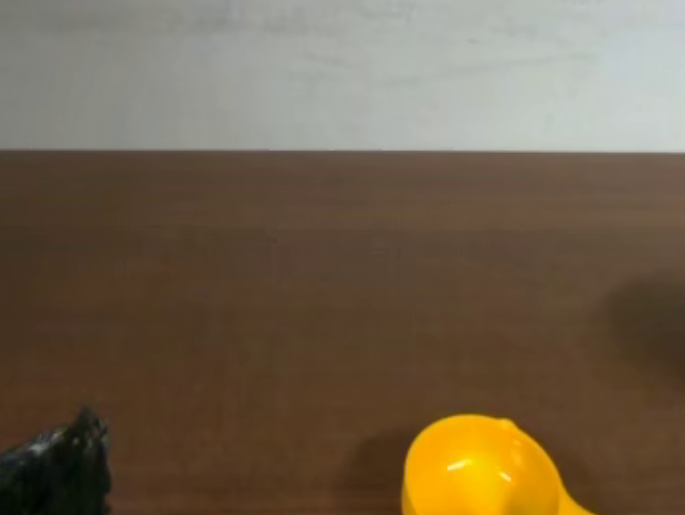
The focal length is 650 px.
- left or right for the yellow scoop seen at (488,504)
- Right
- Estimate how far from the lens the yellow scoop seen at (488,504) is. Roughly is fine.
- 28 cm
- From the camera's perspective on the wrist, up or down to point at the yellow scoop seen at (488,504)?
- Down
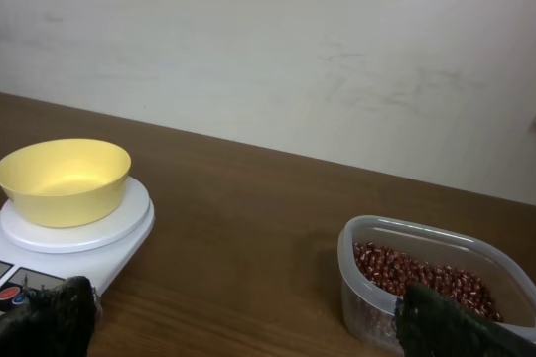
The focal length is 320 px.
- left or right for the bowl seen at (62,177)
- Left
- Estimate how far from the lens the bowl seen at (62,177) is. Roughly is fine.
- 36 cm
